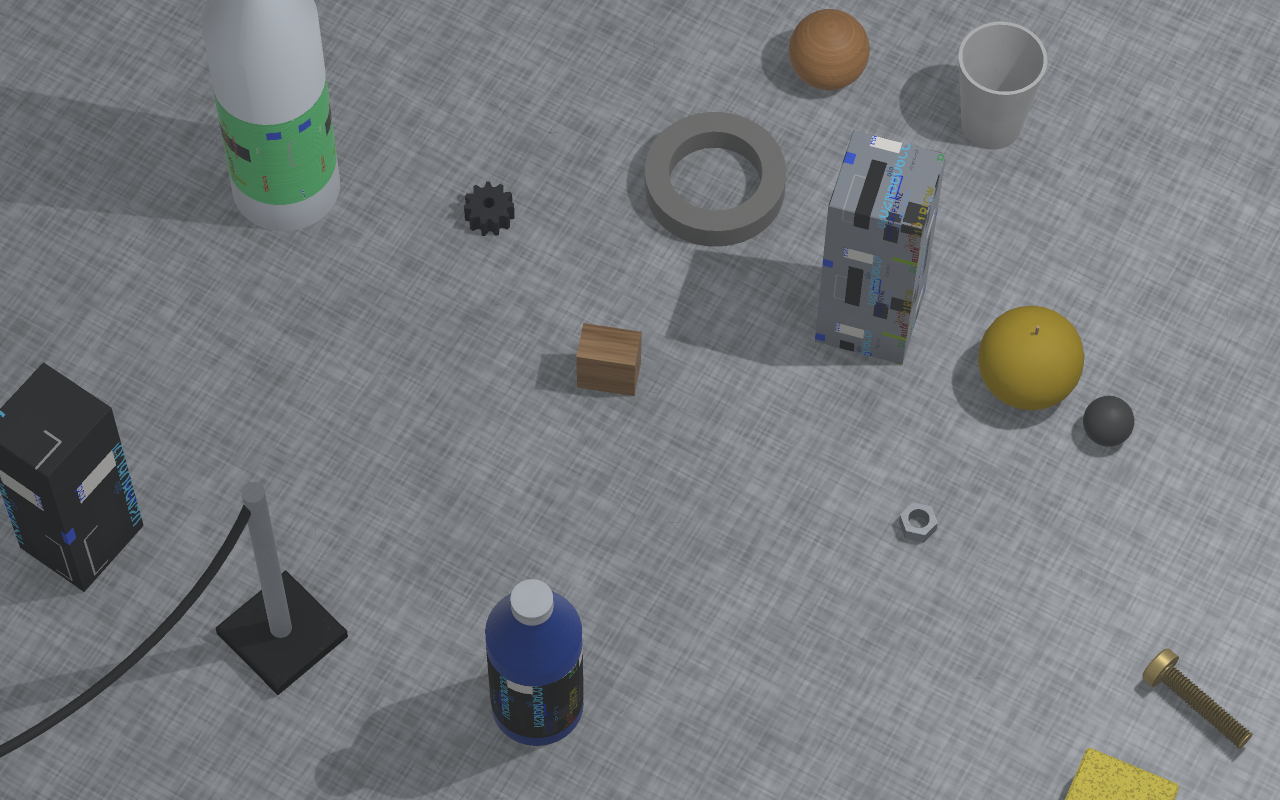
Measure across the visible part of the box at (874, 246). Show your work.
Real size ≈ 8.4 cm
Opposite edges: (825, 239), (930, 255)
Apparent size = √((930 − 825)² + (255 − 239)²) = 106 px
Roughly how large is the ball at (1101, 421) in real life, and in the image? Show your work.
Real size ≈ 3.9 cm
Opposite edges: (1083, 421), (1134, 421)
Apparent size = 1134 − 1083 = 51 px
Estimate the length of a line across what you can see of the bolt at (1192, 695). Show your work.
Real size ≈ 9.1 cm
Opposite edges: (1152, 660), (1246, 742)
Apparent size = √((1246 − 1152)² + (742 − 660)²) = 125 px
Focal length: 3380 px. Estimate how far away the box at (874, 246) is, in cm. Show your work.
Depth = focal length × real size ÷ apparent size = 3380 × 8.4 ÷ 106 = 267.8 cm
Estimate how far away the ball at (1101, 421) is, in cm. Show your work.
Depth = focal length × real size ÷ apparent size = 3380 × 3.9 ÷ 51 = 258.5 cm
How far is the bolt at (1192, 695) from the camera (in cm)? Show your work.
Depth = focal length × real size ÷ apparent size = 3380 × 9.1 ÷ 125 = 246.1 cm
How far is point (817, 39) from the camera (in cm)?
275.3
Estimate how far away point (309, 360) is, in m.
2.68
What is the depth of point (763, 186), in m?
2.73
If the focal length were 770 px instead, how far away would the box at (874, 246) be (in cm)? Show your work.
Depth = focal length × real size ÷ apparent size = 770 × 8.4 ÷ 106 = 61.0 cm
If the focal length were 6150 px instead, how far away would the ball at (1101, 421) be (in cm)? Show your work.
Depth = focal length × real size ÷ apparent size = 6150 × 3.9 ÷ 51 = 470.3 cm
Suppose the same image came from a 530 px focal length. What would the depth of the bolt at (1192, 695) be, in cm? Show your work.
Depth = focal length × real size ÷ apparent size = 530 × 9.1 ÷ 125 = 38.6 cm
